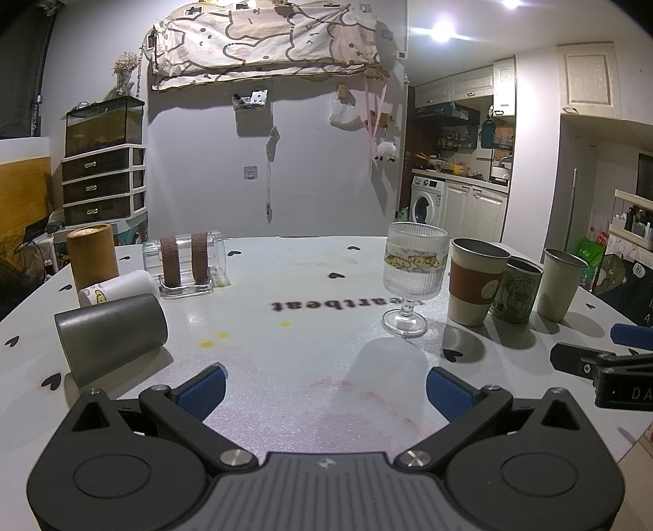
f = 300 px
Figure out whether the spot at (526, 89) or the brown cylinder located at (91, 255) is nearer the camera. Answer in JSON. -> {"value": "brown cylinder located at (91, 255)"}
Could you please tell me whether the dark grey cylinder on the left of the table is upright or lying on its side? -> The dark grey cylinder is lying on its side.
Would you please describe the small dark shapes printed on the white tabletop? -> The white tabletop is marked with small dark hearts.
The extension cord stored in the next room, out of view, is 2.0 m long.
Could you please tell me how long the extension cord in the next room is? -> The extension cord is 2.0 m long.
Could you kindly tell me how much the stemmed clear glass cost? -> Sorry, the photo can't show its price.
